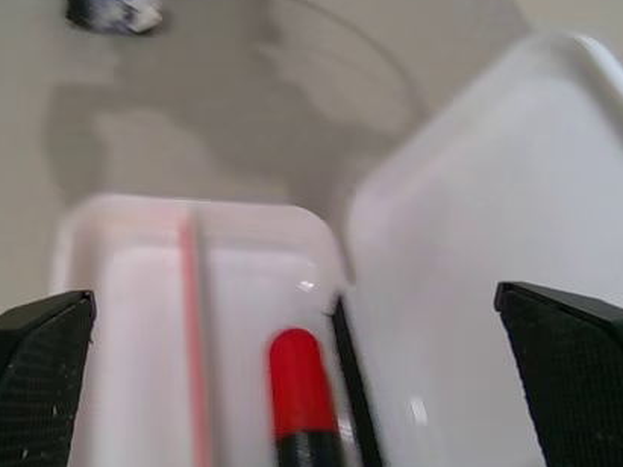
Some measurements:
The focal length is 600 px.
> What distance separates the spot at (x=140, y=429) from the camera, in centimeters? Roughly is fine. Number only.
14
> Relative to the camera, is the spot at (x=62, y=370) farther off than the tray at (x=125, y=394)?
No
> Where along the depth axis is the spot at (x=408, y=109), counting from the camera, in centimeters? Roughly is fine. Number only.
26
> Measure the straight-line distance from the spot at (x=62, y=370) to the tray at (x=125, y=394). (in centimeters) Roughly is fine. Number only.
7
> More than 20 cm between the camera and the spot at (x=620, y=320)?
No
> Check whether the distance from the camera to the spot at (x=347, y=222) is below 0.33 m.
Yes
